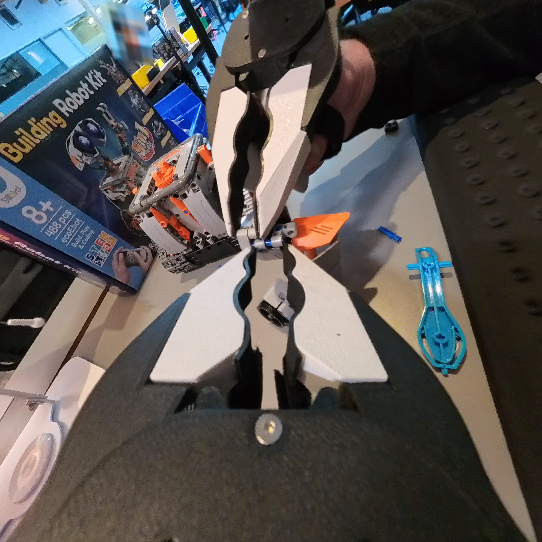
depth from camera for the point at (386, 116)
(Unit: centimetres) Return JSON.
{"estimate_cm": 23.6}
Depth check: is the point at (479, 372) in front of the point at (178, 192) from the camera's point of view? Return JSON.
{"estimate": true}
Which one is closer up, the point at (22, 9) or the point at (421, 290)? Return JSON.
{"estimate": "point at (421, 290)"}
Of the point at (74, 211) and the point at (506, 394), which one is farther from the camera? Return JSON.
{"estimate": "point at (74, 211)"}
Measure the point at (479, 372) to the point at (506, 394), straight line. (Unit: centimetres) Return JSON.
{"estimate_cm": 1.7}
